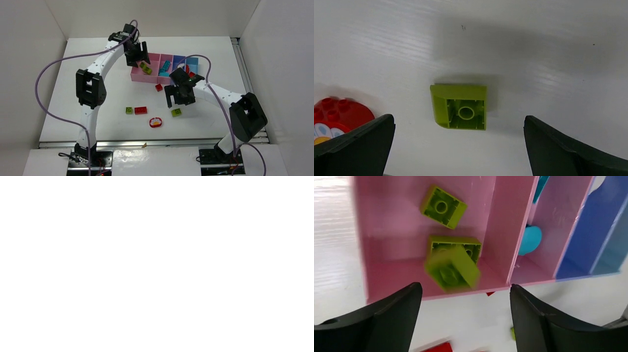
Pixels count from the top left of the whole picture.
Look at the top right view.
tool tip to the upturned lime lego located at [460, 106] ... 31 mm
